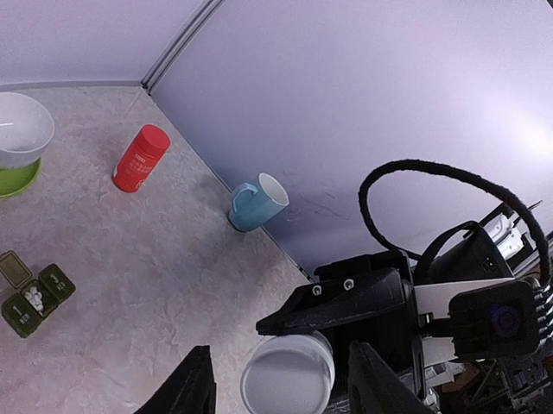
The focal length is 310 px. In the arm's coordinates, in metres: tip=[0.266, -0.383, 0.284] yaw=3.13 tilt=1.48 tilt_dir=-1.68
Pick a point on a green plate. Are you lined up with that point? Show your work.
Green plate: at (15, 180)
Where the gripper would land if lowered vertically: (281, 358)
Gap right in the picture: about -0.223 m
Gap up in the picture: about 0.217 m
Picture right, in the arm's axes = (cos(yaw), sin(yaw)) = (cos(3.13), sin(3.13)) = (-1.000, 0.012)
Picture up, in the arm's axes = (-sin(yaw), cos(yaw)) = (-0.012, -1.000)
Move = gap right * picture right + gap up * picture up = -0.223 * (-1.000, 0.012) + 0.217 * (-0.012, -1.000) = (0.220, -0.220) m
Target = tip + move = (0.266, -0.383) + (0.220, -0.220) = (0.486, -0.603) m
Distance to move = sqrt(0.220^2 + (-0.220)^2) = 0.311 m
Lined up (within 0.02 m)? 0.311 >= 0.02, so no
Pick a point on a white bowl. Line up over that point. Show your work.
White bowl: at (26, 121)
Where the gripper would land if lowered vertically: (281, 358)
Gap right in the picture: about -0.267 m
Gap up in the picture: about 0.276 m
Picture right, in the arm's axes = (cos(yaw), sin(yaw)) = (cos(3.13), sin(3.13)) = (-1.000, 0.012)
Picture up, in the arm's axes = (-sin(yaw), cos(yaw)) = (-0.012, -1.000)
Move = gap right * picture right + gap up * picture up = -0.267 * (-1.000, 0.012) + 0.276 * (-0.012, -1.000) = (0.264, -0.279) m
Target = tip + move = (0.266, -0.383) + (0.264, -0.279) = (0.530, -0.662) m
Distance to move = sqrt(0.264^2 + (-0.279)^2) = 0.384 m
Lined up already (within 0.02 m)? 0.384 >= 0.02, so no
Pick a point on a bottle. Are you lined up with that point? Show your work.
Bottle: at (150, 144)
Where the gripper would land if lowered vertically: (281, 358)
Gap right in the picture: about -0.094 m
Gap up in the picture: about 0.338 m
Picture right, in the arm's axes = (cos(yaw), sin(yaw)) = (cos(3.13), sin(3.13)) = (-1.000, 0.012)
Picture up, in the arm's axes = (-sin(yaw), cos(yaw)) = (-0.012, -1.000)
Move = gap right * picture right + gap up * picture up = -0.094 * (-1.000, 0.012) + 0.338 * (-0.012, -1.000) = (0.090, -0.339) m
Target = tip + move = (0.266, -0.383) + (0.090, -0.339) = (0.356, -0.722) m
Distance to move = sqrt(0.090^2 + (-0.339)^2) = 0.351 m
Lined up (within 0.02 m)? 0.351 >= 0.02, so no
